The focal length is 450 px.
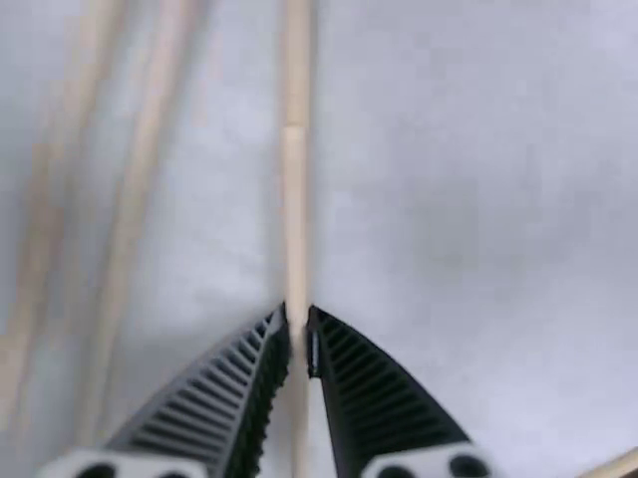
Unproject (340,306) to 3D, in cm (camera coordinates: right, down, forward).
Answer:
(1.0, 2.2, 14.0)

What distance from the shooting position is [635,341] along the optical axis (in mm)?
160

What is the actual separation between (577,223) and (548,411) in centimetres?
8.1

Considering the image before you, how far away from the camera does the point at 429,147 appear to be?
0.119m

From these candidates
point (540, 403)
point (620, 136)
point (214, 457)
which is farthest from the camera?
point (540, 403)

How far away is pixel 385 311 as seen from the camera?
0.139 metres

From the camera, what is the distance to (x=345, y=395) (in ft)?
0.324

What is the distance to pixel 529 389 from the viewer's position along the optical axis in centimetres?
16.3

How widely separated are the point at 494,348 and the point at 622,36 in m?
0.096

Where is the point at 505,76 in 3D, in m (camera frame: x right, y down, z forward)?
(0.048, -0.039, 0.112)

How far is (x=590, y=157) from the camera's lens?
0.124 m

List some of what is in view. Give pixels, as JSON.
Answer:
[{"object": "single chopstick", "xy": [294, 199]}]

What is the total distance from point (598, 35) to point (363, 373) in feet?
0.325

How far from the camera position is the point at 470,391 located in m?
0.157

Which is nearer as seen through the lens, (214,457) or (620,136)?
(214,457)

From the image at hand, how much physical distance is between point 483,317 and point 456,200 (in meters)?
0.043

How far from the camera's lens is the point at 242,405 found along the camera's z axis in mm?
95

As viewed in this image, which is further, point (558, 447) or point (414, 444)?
point (558, 447)
